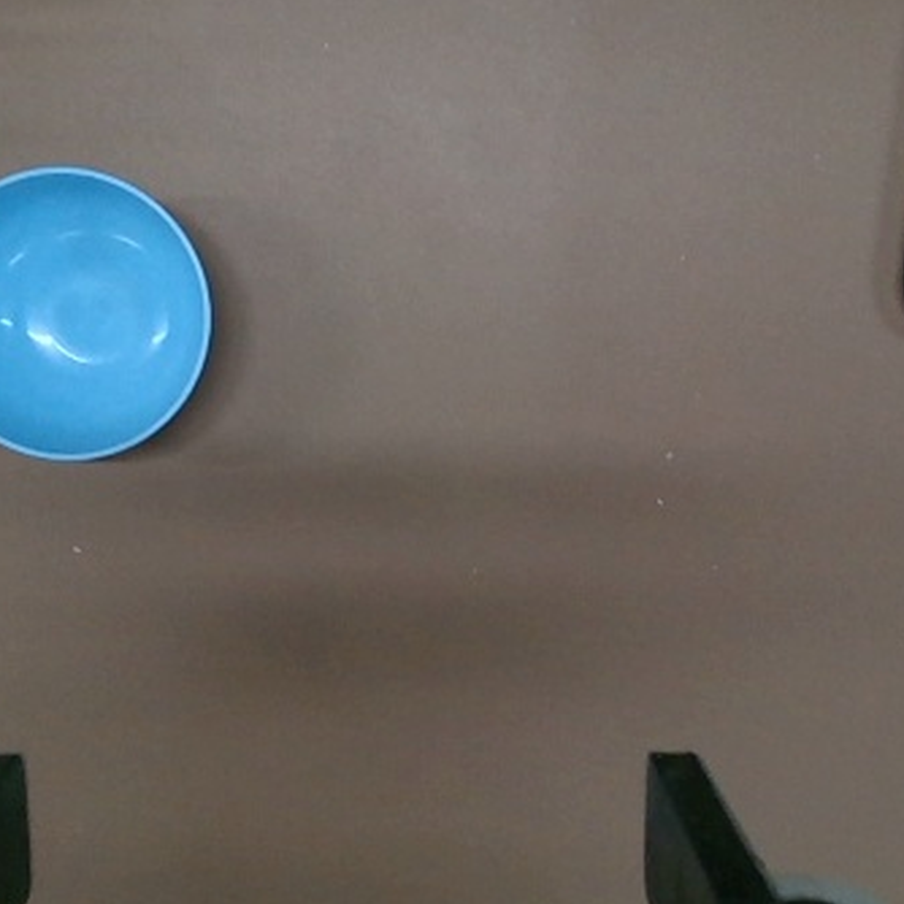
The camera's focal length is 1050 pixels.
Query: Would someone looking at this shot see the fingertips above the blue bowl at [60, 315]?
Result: No.
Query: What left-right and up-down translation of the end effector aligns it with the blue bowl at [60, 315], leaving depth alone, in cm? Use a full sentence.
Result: The gripper is lined up with the blue bowl once it moves 16.1 cm to the left and 6.3 cm up.
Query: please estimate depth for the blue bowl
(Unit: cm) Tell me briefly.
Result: The blue bowl sits 51.8 cm from the camera.
